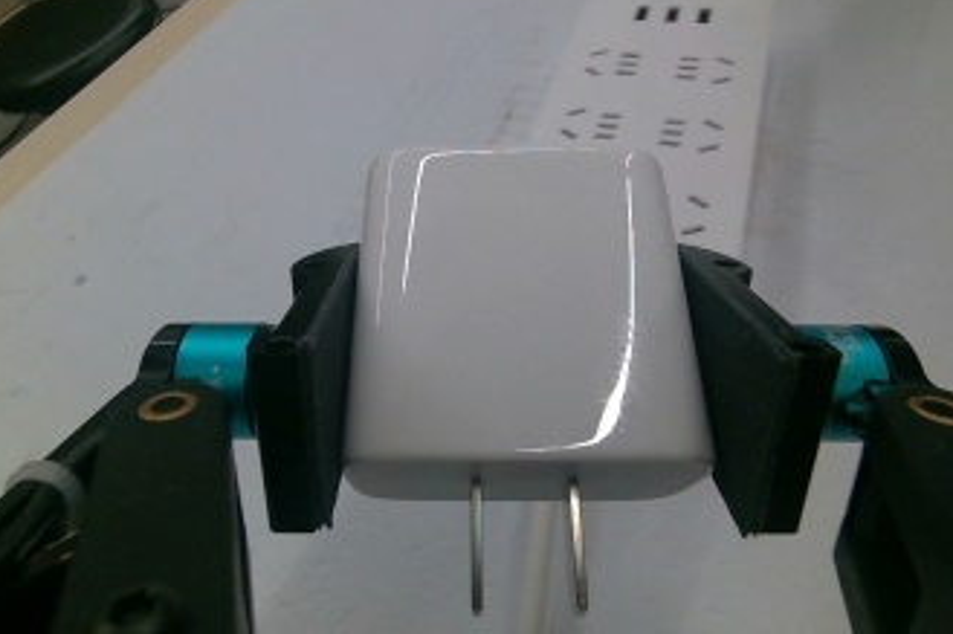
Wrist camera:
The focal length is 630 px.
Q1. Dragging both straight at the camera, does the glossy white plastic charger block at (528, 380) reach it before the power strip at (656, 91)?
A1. yes

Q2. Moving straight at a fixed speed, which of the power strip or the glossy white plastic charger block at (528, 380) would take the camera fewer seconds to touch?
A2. the glossy white plastic charger block

